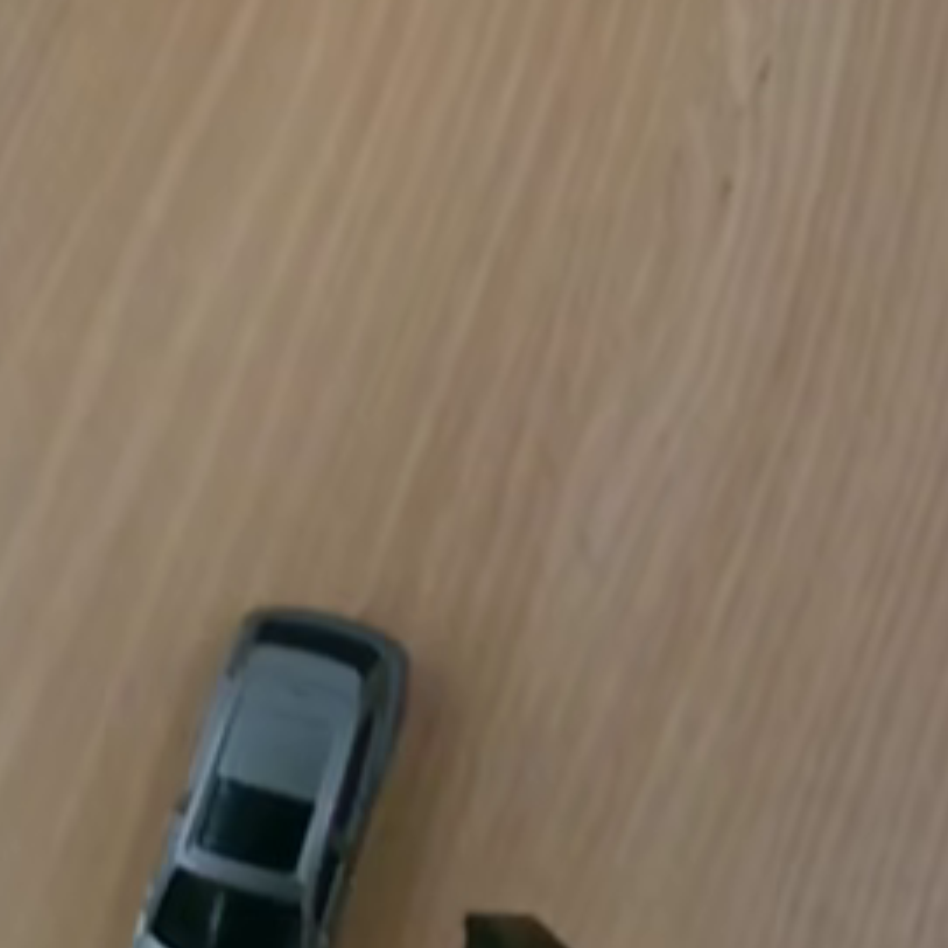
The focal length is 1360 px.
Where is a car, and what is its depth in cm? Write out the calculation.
Pixel: (260, 851)
Edges: (172, 828), (350, 882)
Size in pixels = √((350 − 172)² + (882 − 828)²) = 186 px
Real size ≈ 2.5 cm
Depth = focal length × real size / size in pixels = 1360 × 2.5 / 186 = 18.3 cm
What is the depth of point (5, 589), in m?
0.207
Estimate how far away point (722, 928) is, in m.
0.194
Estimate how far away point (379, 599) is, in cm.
20.6
